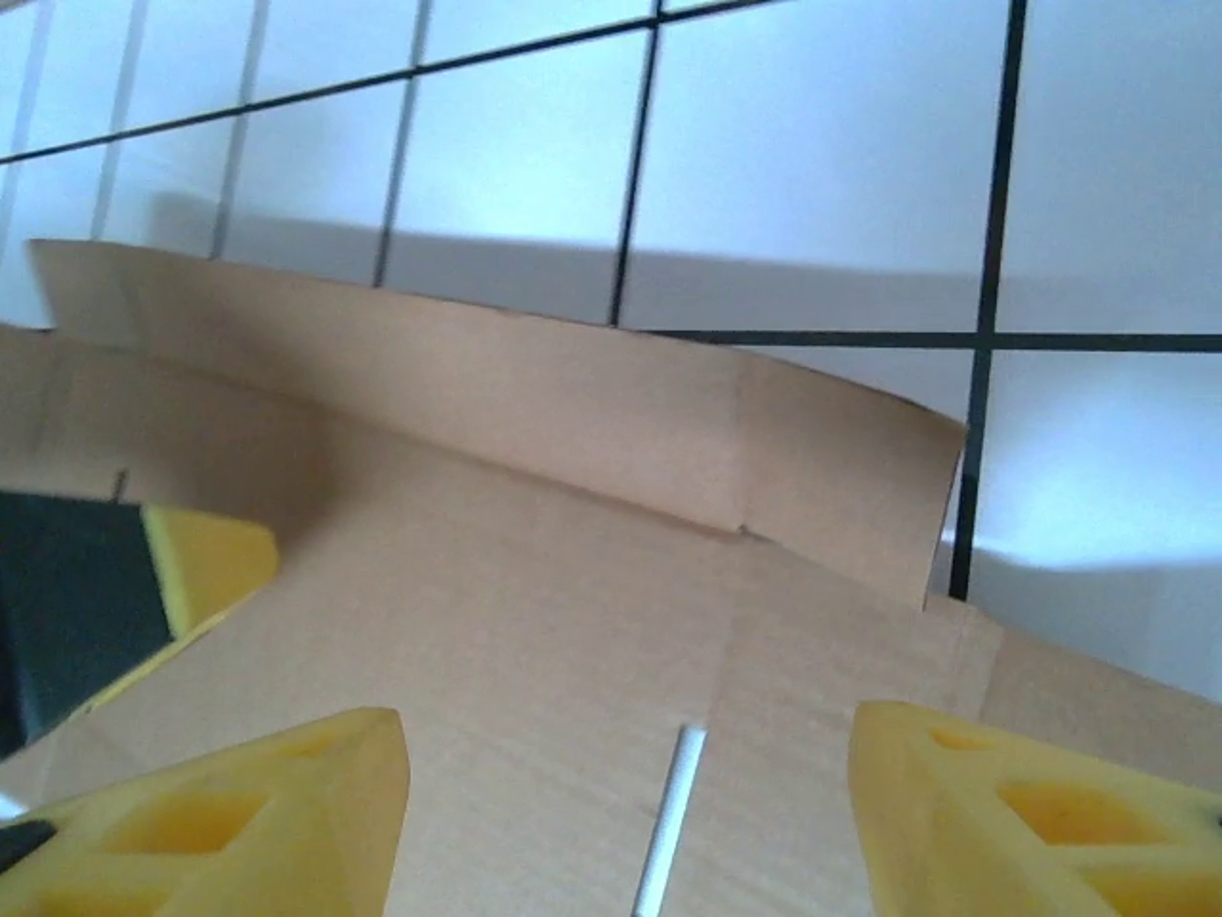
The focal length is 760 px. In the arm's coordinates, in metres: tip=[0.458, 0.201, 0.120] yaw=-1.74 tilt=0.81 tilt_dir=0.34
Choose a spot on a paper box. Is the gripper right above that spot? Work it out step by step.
Paper box: at (569, 543)
Spot straight below the gripper: (821, 687)
Gap right in the picture ≈ -0.069 m
Gap up in the picture ≈ 0.040 m
Picture right, in the arm's axes = (cos(yaw), sin(yaw)) = (cos(-1.74), sin(-1.74)) = (-0.168, -0.986)
Picture up, in the arm's axes = (-sin(yaw), cos(yaw)) = (0.986, -0.168)
Move = gap right × picture right + gap up × picture up = -0.069 × (-0.168, -0.986) + 0.040 × (0.986, -0.168) = (0.051, 0.061) m
New position = tip + move = (0.458, 0.201) + (0.051, 0.061) = (0.509, 0.262) m
Length of the move = √(0.051² + 0.061²) = 0.080 m
Lined up (within 0.02 m)? 0.080 ≥ 0.02, so no
